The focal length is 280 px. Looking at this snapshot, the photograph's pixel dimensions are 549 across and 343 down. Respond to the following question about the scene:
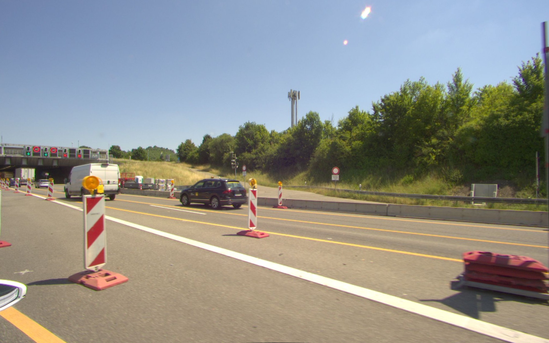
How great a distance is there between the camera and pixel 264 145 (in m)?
60.4

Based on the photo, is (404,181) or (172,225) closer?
(172,225)

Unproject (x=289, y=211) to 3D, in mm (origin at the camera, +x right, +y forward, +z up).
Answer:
(772, 15008, -1783)

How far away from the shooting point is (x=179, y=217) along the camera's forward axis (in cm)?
1168

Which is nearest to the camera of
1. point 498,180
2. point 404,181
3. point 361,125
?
point 498,180

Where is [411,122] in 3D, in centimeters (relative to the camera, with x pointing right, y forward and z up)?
(1556, 3199, 591)

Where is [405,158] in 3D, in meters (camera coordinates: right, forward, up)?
(14.06, 30.35, 1.89)

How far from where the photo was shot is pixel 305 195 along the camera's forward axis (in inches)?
1238

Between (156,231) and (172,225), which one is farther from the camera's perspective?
(172,225)

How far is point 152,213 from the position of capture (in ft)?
41.6

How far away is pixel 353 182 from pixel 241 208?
65.3ft

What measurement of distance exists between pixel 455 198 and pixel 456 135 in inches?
382

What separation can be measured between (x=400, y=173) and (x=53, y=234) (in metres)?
28.9

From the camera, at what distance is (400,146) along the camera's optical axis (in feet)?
104

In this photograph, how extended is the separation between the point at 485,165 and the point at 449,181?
2.92 meters

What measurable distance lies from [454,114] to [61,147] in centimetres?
8158

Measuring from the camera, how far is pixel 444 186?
74.5ft

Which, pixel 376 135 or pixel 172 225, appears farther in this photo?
pixel 376 135

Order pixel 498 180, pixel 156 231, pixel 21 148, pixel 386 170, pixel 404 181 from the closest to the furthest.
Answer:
pixel 156 231 → pixel 498 180 → pixel 404 181 → pixel 386 170 → pixel 21 148

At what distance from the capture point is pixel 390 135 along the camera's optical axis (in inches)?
1299

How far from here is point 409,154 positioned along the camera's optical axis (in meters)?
29.8

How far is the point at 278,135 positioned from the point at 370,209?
54797 mm

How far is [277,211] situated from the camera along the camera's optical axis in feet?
48.9
